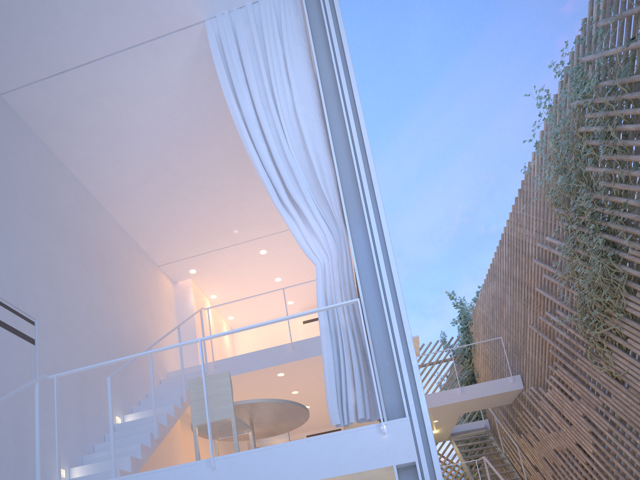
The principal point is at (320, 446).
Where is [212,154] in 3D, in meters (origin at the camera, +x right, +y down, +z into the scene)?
(-0.72, -1.96, 3.46)

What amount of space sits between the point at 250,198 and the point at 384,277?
2399 mm

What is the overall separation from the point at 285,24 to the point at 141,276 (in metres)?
2.17

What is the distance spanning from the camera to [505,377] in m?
6.29

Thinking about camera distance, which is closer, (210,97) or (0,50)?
(0,50)

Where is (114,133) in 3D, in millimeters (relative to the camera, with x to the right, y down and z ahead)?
(-1276, -1947, 3195)

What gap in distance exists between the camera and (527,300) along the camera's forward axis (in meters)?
5.18

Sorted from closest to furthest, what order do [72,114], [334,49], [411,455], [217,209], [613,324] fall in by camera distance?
[411,455] < [334,49] < [72,114] < [613,324] < [217,209]

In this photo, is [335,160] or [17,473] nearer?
[335,160]

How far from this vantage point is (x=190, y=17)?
8.63 ft

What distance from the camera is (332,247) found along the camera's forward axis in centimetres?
219

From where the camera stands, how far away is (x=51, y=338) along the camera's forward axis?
9.41ft

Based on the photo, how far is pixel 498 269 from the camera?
5.87m

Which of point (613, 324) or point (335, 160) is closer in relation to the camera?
point (335, 160)

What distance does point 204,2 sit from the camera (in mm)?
2572

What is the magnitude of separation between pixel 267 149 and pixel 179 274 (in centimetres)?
252

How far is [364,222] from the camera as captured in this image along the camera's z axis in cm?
214

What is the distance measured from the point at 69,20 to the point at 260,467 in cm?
250

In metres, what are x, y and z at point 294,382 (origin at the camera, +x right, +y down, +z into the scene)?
(-0.22, -0.55, 4.46)

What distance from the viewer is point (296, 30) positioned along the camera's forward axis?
8.18 feet

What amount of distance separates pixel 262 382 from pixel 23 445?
2.15 metres

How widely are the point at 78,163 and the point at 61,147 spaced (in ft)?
0.46

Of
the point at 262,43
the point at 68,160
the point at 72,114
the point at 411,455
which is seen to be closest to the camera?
the point at 411,455
